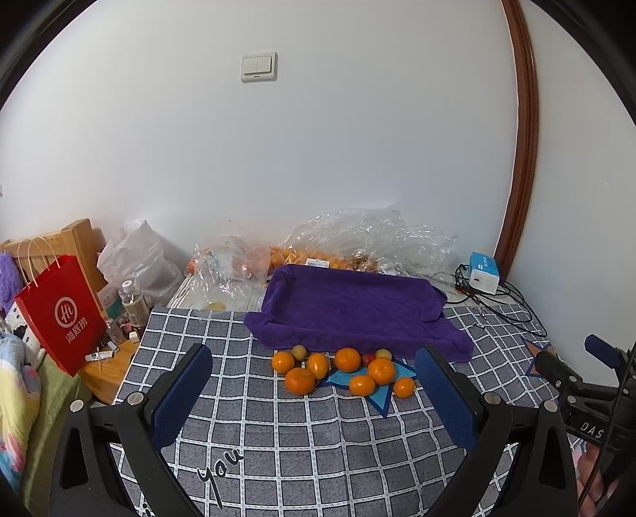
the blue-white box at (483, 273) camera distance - 54.2 centimetres.
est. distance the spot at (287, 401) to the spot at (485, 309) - 50.2 centimetres.
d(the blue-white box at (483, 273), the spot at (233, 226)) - 69.6 centimetres.
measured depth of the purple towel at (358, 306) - 48.7 centimetres.
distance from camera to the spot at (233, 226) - 64.5 centimetres.
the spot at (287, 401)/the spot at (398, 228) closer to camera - The spot at (287, 401).
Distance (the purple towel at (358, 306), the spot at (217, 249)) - 33.1 centimetres.
